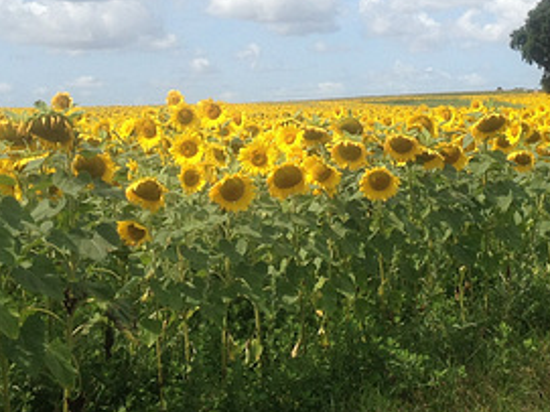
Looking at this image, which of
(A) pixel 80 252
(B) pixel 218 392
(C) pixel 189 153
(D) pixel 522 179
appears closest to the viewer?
(A) pixel 80 252

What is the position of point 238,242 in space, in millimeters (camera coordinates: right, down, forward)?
(-186, 183, 4428)

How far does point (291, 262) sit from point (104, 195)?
1.35 metres

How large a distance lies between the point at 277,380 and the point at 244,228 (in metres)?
0.81

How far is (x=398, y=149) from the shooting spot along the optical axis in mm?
5219

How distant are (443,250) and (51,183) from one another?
9.44 feet

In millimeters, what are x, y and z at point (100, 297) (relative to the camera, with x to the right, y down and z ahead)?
(-747, 385, 3729)

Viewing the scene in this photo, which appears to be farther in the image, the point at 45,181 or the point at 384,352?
the point at 384,352

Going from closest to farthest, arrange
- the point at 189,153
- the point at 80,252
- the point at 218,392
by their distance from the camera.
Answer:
the point at 80,252 < the point at 218,392 < the point at 189,153

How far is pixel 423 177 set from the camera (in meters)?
5.38

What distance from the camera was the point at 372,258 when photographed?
5163 millimetres

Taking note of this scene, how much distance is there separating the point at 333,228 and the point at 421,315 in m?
1.16

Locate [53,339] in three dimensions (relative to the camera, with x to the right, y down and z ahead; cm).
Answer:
(-101, 60, 401)

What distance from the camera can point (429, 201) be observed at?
537 cm

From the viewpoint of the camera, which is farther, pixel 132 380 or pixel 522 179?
pixel 522 179

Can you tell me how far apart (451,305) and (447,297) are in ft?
1.25

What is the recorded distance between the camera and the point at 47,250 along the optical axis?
404cm

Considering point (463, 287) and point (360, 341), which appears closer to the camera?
point (360, 341)

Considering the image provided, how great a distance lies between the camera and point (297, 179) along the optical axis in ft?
15.2

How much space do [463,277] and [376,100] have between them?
4484 centimetres

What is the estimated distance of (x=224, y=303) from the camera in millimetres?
4271

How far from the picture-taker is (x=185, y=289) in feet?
13.6

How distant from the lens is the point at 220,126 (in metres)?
6.12
